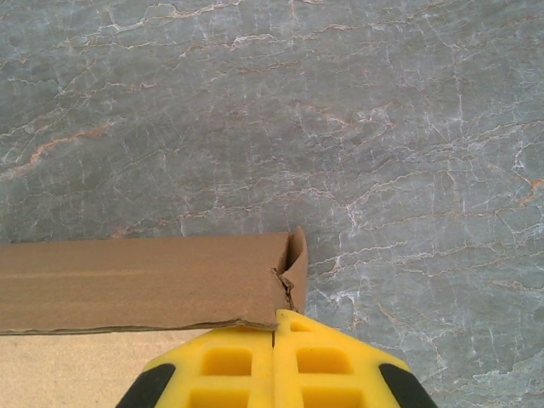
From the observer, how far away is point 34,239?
1.002ft

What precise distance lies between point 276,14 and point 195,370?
31.5 centimetres

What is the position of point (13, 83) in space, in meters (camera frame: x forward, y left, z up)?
(0.321, 0.256, 0.115)

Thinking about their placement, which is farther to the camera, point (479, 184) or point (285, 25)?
point (285, 25)

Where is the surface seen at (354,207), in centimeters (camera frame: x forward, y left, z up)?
(28.1, -6.7, -0.6)

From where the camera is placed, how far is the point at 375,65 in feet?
0.952

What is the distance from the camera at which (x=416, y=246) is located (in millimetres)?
274

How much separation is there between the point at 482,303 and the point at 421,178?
11.1 centimetres

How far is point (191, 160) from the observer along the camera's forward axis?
298 mm

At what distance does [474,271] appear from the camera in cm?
26.8

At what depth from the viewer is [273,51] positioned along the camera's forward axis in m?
0.300

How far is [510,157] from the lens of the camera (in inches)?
10.75

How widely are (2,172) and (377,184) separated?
349 mm

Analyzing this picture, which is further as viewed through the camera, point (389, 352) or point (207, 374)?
point (389, 352)

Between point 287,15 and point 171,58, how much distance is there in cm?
11.5

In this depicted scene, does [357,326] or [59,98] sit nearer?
[357,326]

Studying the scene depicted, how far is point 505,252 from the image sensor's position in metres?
0.267
